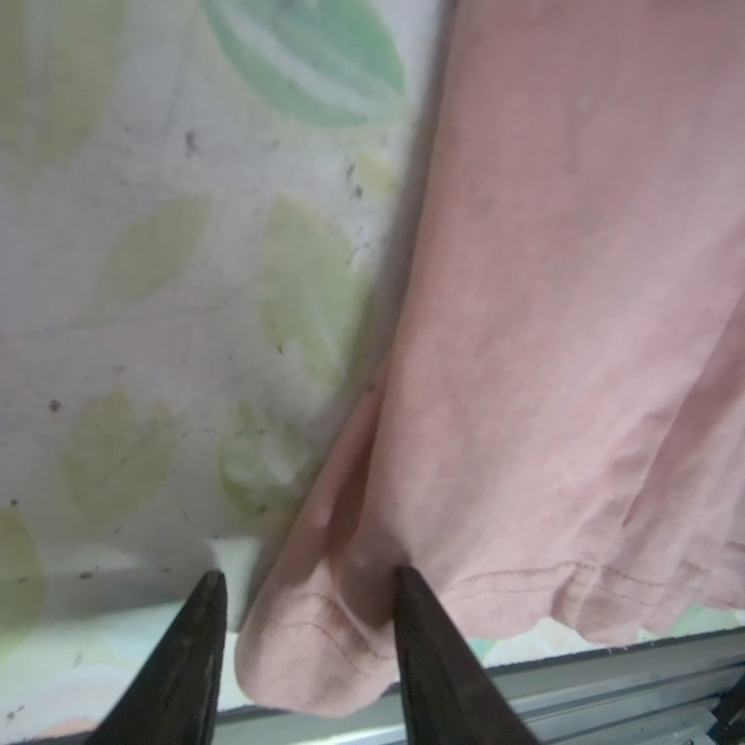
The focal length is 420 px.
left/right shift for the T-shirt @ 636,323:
Right by 7 centimeters.
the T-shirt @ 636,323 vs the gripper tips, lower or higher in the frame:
Higher.
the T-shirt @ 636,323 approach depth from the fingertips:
2 centimeters.
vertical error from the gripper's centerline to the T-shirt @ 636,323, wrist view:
Up by 5 centimeters.
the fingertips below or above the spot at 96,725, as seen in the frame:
Above.
